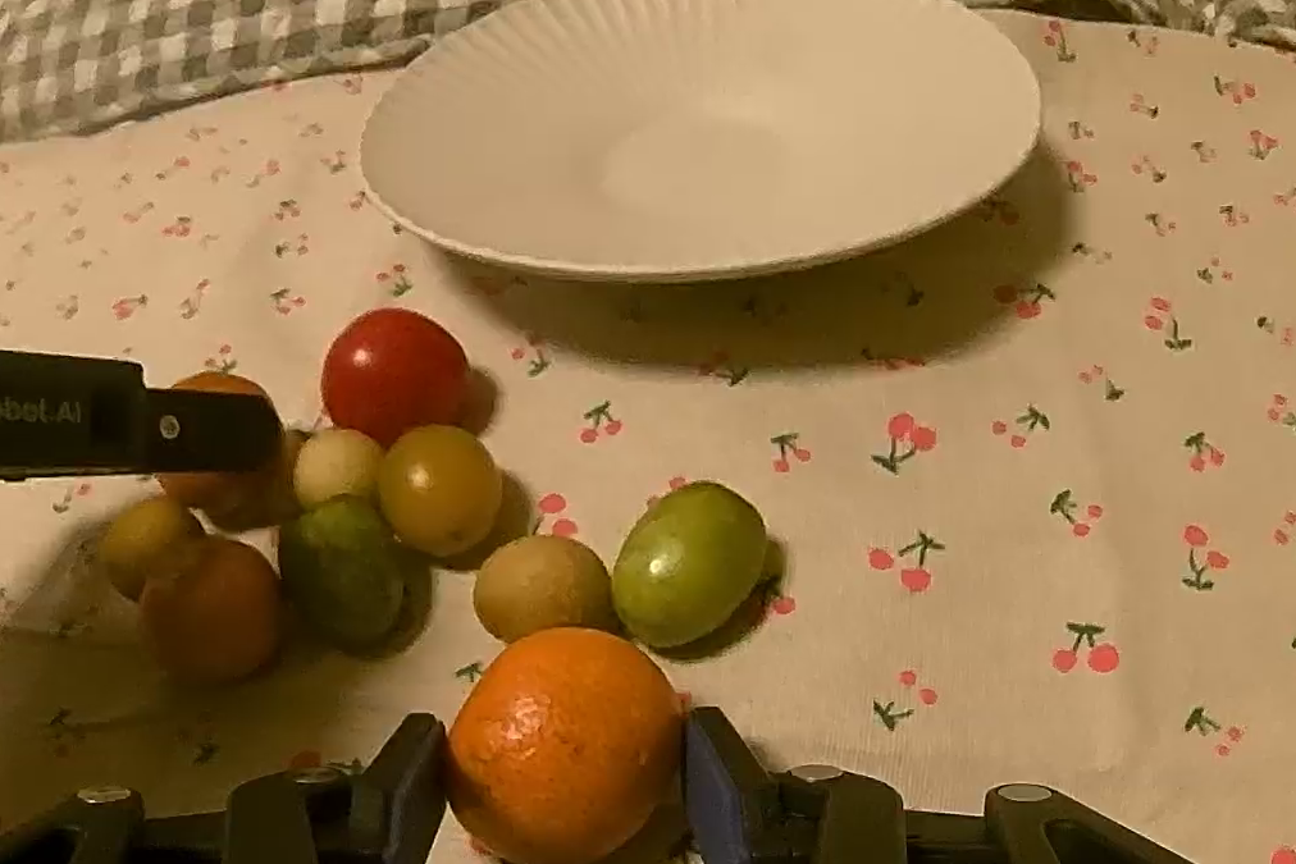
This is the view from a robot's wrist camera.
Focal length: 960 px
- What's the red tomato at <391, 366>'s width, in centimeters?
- About 3.8 cm.
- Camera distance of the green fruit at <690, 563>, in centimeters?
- About 18.6 cm.
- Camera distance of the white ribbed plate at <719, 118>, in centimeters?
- About 31.9 cm.
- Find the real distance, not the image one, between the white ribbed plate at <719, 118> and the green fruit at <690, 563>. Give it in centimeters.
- About 20.2 cm.
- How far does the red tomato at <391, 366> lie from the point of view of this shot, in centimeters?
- About 23.6 cm.
